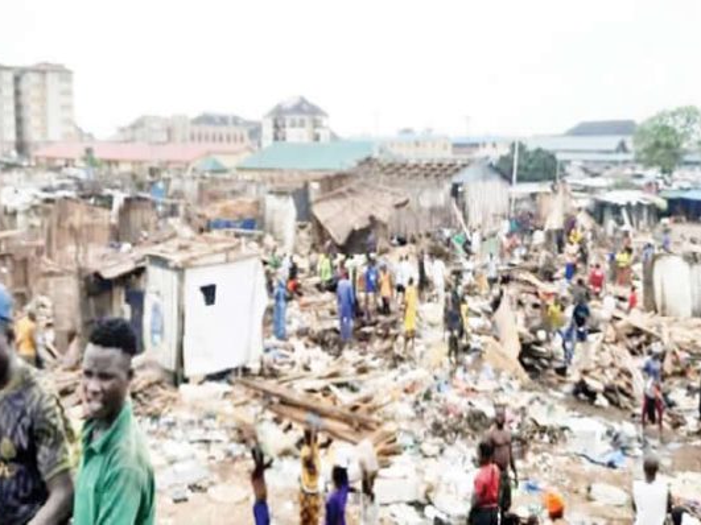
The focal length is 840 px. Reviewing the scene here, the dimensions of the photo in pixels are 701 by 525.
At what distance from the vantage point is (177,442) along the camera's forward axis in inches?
388

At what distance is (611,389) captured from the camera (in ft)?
40.2

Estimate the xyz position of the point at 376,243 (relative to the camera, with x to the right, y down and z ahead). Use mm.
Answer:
(765, -555, 24375)

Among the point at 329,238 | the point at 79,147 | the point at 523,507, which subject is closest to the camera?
the point at 523,507

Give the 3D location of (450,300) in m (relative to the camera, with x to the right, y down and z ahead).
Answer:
(1.64, 0.62, 13.77)

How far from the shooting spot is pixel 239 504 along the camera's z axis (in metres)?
8.33

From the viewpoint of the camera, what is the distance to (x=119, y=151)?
62660 millimetres

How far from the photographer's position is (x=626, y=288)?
1980cm

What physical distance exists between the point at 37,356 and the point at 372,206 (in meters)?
14.8

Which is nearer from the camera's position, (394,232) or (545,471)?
(545,471)

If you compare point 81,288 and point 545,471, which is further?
point 81,288

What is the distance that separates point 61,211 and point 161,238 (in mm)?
4685

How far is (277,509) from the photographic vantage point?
26.8ft

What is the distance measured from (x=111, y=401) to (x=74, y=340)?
10.5 meters

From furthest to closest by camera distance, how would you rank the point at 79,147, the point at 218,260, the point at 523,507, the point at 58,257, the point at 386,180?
the point at 79,147 > the point at 386,180 > the point at 58,257 > the point at 218,260 > the point at 523,507

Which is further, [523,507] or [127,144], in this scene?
[127,144]

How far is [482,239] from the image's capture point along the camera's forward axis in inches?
989

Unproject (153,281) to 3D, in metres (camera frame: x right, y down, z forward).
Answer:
(-2.80, 0.27, 11.90)

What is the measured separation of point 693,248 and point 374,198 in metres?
9.93

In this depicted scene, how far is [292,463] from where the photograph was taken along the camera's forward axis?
9.30 m

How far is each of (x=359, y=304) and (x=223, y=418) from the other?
20.6 ft

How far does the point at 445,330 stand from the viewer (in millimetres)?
14513

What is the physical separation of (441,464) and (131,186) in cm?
3027
